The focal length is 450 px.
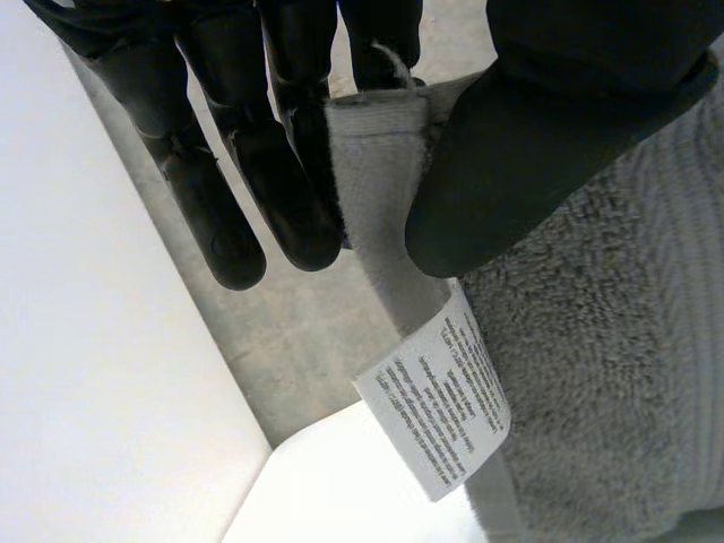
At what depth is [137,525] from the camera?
1.174 feet

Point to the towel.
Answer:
(634,339)

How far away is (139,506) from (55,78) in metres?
0.543

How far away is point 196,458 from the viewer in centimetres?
46.9

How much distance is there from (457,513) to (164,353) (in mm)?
363

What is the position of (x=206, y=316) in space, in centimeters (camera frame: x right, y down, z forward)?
(-22.8, 6.0, 64.5)

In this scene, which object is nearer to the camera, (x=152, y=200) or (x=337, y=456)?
(x=337, y=456)

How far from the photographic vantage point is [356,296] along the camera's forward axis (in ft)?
2.078

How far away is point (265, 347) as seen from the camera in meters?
0.644

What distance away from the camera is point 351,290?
0.633 metres

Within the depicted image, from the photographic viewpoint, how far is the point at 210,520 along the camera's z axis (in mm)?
438

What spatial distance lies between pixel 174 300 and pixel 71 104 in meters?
0.292

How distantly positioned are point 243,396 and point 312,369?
0.354 feet

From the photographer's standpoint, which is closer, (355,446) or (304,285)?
(355,446)

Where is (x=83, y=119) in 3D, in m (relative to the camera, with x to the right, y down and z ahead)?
(-0.377, -0.210, 0.593)

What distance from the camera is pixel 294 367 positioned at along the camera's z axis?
2.110 feet

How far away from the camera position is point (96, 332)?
425 mm

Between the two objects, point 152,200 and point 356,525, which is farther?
point 152,200
